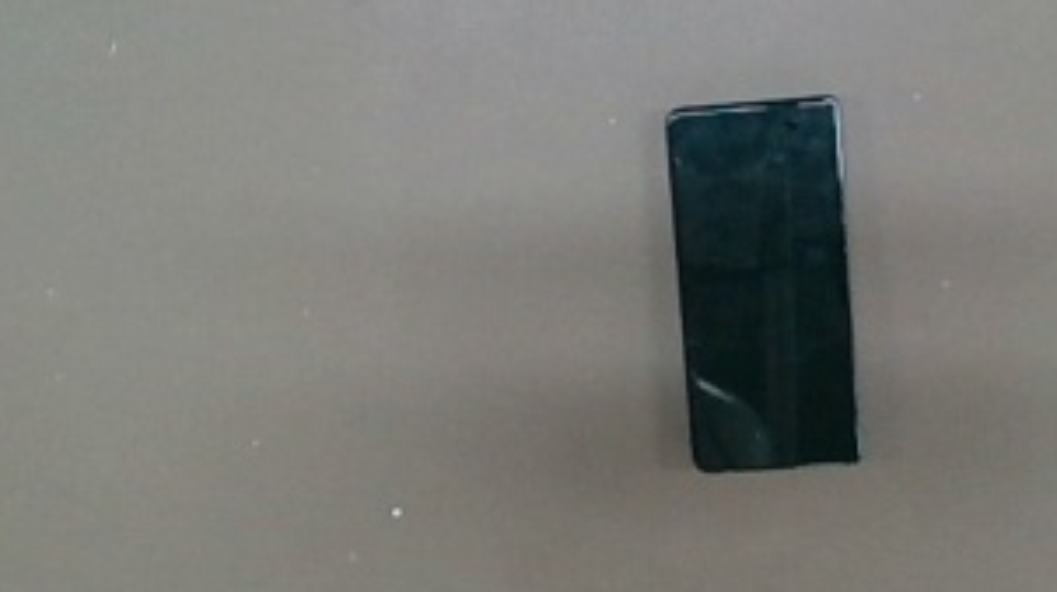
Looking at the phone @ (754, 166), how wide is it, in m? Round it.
0.07 metres
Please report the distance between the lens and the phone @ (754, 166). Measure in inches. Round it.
22 inches
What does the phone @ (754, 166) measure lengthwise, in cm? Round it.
16 centimetres
